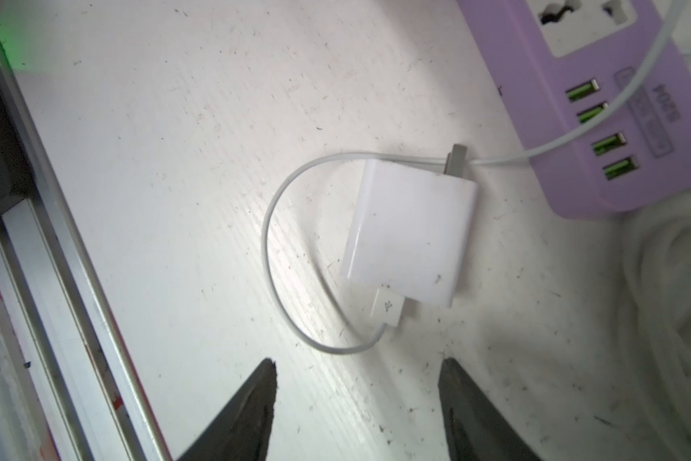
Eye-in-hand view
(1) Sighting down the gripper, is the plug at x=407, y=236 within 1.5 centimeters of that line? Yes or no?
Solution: No
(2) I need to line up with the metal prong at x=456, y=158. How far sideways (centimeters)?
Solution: Close to 4.5 centimeters to the right.
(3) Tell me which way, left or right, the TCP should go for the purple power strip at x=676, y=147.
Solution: It's right for the purple power strip at x=676, y=147.
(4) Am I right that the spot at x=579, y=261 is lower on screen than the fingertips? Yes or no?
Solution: No.
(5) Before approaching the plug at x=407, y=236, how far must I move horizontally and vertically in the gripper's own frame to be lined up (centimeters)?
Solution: To line the gripper up with the plug at x=407, y=236 in its own frame, it should move 2.1 centimeters to the right and 3.0 centimeters up.
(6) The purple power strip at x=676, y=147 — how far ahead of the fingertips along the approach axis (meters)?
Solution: Around 0.039 meters to go.
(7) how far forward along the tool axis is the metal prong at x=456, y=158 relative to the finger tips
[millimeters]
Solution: 57 millimeters forward.
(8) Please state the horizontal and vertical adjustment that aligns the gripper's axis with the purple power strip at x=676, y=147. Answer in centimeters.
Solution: Move 12.0 centimeters to the right and 6.4 centimeters up.
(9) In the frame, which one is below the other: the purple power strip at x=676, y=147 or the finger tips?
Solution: The finger tips appear below the purple power strip at x=676, y=147 in the frame.
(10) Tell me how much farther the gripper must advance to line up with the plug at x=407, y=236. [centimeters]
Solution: Close to 3.5 centimeters.
